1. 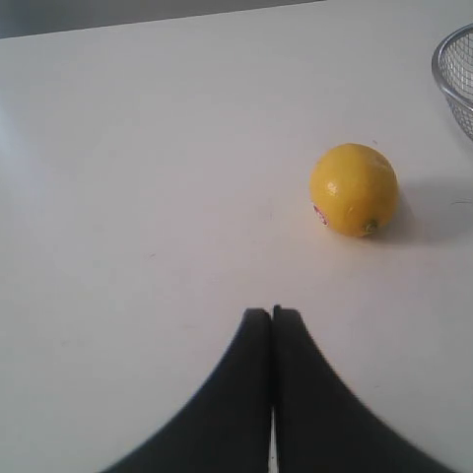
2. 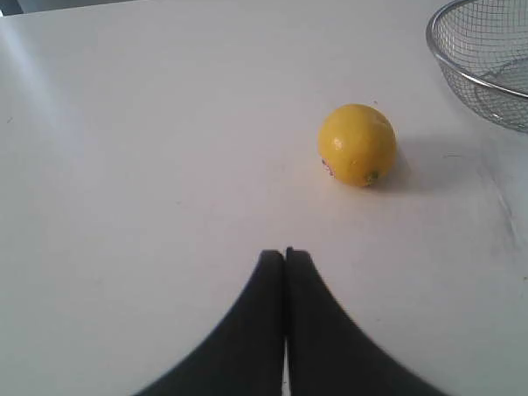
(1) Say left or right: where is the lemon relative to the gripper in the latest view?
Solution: Right
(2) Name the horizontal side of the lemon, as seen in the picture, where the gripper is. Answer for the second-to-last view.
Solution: Left
